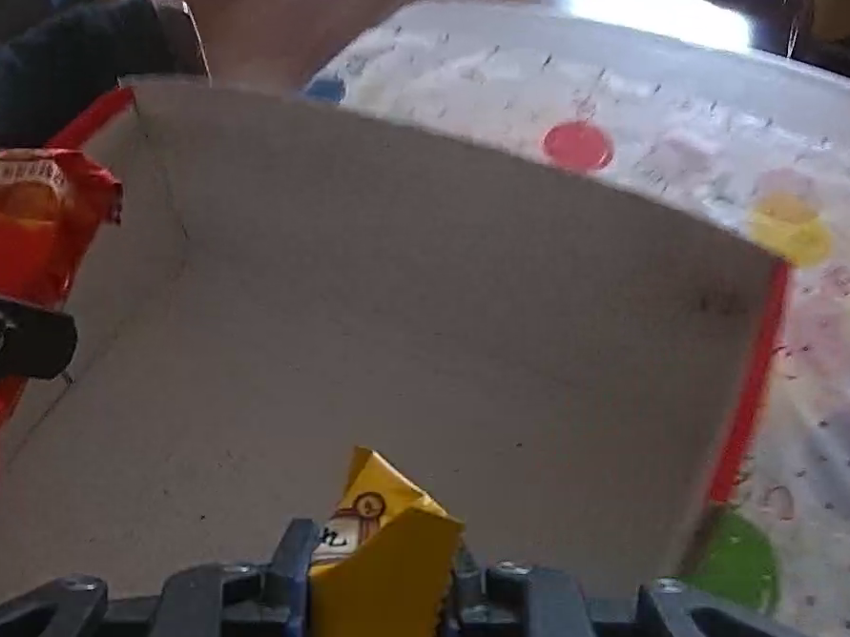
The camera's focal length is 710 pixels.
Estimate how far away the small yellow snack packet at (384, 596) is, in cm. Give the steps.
True size ≈ 2.2 cm
Edge pixels: (306, 579), (443, 610)
Size in pixels = √((443 - 306)² + (610 - 579)²) = 140 px
Distance = focal length × true size / size in pixels = 710 × 2.2 / 140 = 11.2 cm
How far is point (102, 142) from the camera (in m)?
0.284
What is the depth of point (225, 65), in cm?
190.5
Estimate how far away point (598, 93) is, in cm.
40.5
